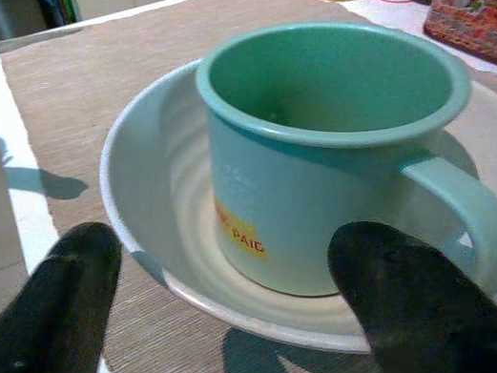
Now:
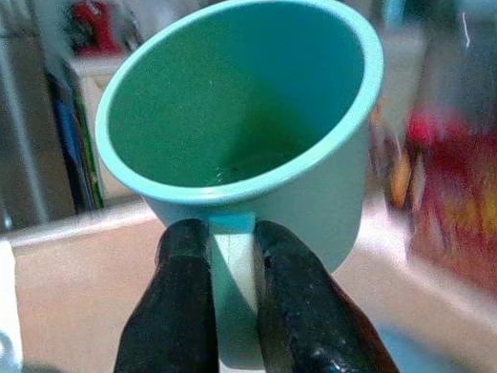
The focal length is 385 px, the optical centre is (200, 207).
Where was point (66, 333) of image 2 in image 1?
[67, 110]
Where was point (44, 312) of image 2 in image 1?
[41, 97]
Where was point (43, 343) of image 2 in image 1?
[46, 119]
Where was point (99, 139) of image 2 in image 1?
moved
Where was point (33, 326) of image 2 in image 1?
[33, 108]
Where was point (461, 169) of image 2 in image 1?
out of view
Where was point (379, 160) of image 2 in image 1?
out of view
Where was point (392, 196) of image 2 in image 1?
out of view
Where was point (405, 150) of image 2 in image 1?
out of view
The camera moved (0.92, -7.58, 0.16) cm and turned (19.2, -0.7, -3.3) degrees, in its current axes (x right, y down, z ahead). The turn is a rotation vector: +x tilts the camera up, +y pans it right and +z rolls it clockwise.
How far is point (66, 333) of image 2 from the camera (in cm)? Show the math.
In image 1: (67, 110)
Lens distortion: small
With the camera's turn undone = (67, 110) rotated by (-19.2, 0.7, 3.3) degrees = (78, 234)
Parallax in y = 234 − 333 = -99 px
Pixels from centre = 234 − 207 = 27 px
Depth = (focal length × move down − pixels from centre × move ahead) ÷ parallax = (385 × (-7.58) − 27 × 0.16) ÷ (-99) = (-2918.3 − 4.32) ÷ (-99) = -2922.62 ÷ (-99) = 29.5 cm
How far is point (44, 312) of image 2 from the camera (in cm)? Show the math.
In image 1: (41, 97)
Lens distortion: small
With the camera's turn undone = (41, 97) rotated by (-19.2, 0.7, 3.3) degrees = (55, 221)
Parallax in y = 221 − 312 = -91 px
Pixels from centre = 221 − 207 = 14 px
Depth = (focal length × move down − pixels from centre × move ahead) ÷ parallax = (385 × (-7.58) − 14 × 0.16) ÷ (-91) = (-2918.3 − 2.24) ÷ (-91) = -2920.54 ÷ (-91) = 32.1 cm
